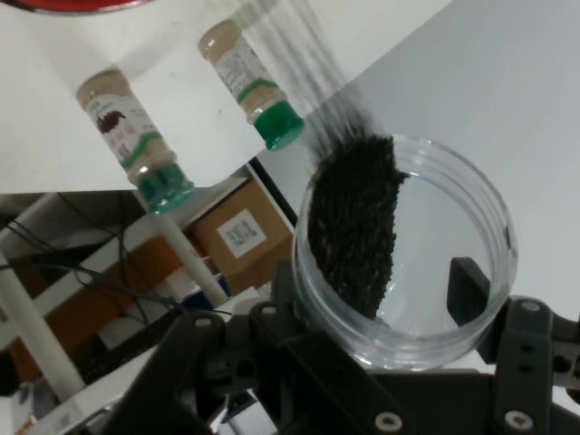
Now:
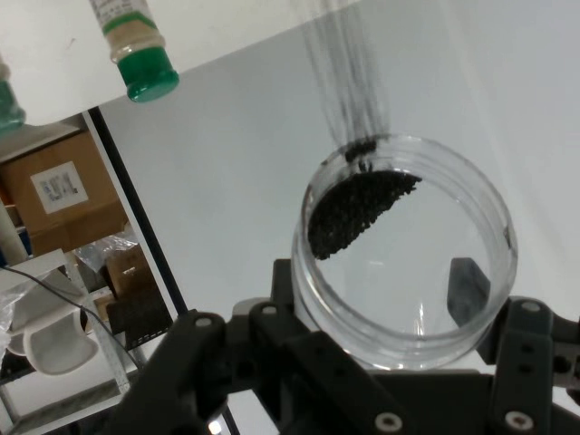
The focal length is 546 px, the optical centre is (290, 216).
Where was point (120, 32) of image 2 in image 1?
[249, 98]
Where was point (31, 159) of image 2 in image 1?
[214, 214]
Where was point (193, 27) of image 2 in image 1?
[315, 67]
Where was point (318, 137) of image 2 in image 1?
[463, 129]
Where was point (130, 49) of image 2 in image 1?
[260, 109]
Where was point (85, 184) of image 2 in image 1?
[261, 225]
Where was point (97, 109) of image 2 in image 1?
[255, 159]
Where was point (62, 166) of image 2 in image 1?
[239, 214]
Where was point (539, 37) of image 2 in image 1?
out of view
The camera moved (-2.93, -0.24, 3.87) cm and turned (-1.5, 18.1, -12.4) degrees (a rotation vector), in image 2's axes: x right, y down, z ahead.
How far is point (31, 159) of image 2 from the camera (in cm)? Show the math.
In image 1: (214, 214)
Lens distortion: small
Corrected for the turn = (214, 214) rotated by (1.5, -18.1, 12.4) degrees = (29, 161)
Shift in x = 29 - 31 = -2 px, too small to triangulate
Depth ≈ 121.5 cm
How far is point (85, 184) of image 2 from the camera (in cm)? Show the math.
In image 1: (261, 225)
Lens distortion: small
Corrected for the turn = (261, 225) rotated by (1.5, -18.1, 12.4) degrees = (81, 184)
Shift in x = 81 - 85 = -4 px, too small to triangulate
Depth ≈ 121.2 cm
